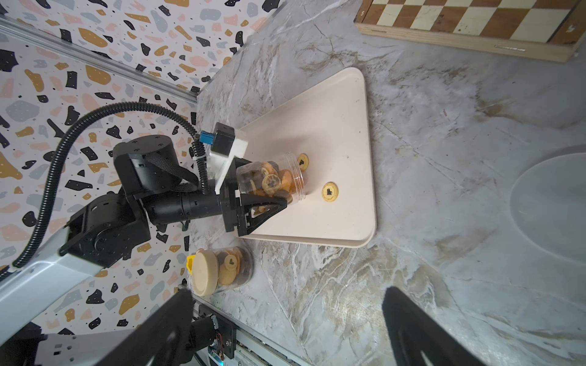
How far left/right, up/down and in/out from the fingertips is the cream tray near (342, 126)?
Options: 8.7 centimetres to the right, 1.3 centimetres up, 28.0 centimetres forward | 8.7 centimetres to the left, 1.3 centimetres up, 28.0 centimetres forward
Answer:
8.7 centimetres to the right, 1.3 centimetres up, 28.0 centimetres forward
The chessboard near (459, 22) is to the right of the end effector, true?
Options: No | Yes
Answer:
Yes
Compute the depth of the chessboard near (459, 22) in camera coordinates.
Options: 13.8 centimetres | 35.6 centimetres | 22.1 centimetres
Answer:
22.1 centimetres
